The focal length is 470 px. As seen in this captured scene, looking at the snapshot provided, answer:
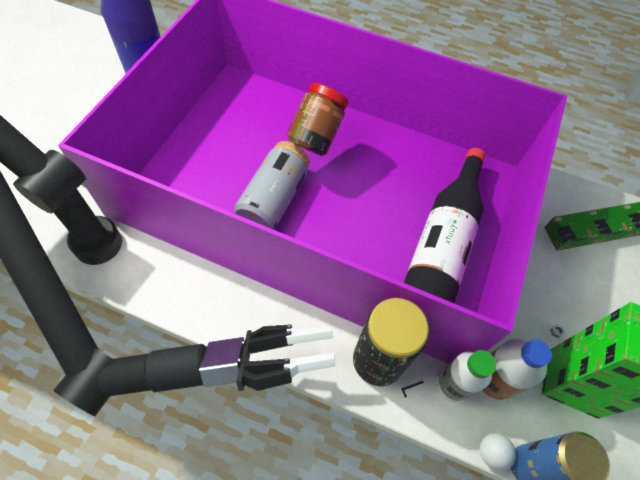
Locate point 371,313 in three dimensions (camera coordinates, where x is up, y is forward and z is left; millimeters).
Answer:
(-87, 549, -61)

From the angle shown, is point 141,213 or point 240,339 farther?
point 141,213

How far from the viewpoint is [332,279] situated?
0.590 meters

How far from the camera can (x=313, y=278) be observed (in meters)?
0.612

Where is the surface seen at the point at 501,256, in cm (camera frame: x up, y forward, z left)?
(-2.4, 67.6, -26.3)

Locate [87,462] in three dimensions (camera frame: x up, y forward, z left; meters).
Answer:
(-0.588, 1.231, 0.615)

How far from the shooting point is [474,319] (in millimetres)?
521

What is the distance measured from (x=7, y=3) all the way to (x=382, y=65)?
0.828m

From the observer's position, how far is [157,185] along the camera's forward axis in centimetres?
58.0

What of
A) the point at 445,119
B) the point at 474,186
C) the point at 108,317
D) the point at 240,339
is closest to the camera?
the point at 240,339

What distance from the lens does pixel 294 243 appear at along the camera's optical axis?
55.1 centimetres

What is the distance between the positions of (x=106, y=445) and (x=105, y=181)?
92.9 cm

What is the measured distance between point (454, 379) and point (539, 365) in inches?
3.97

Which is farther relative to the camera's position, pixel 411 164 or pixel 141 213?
pixel 411 164

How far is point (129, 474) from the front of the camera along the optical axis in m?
1.222

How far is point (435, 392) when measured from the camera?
2.099 ft

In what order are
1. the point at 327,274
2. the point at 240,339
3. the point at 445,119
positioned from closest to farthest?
the point at 240,339, the point at 327,274, the point at 445,119

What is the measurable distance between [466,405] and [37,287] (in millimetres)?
550

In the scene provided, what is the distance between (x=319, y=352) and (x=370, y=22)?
6.355ft

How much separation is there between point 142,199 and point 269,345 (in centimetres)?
26.8

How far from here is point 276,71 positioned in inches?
35.09

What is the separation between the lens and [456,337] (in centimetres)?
57.8
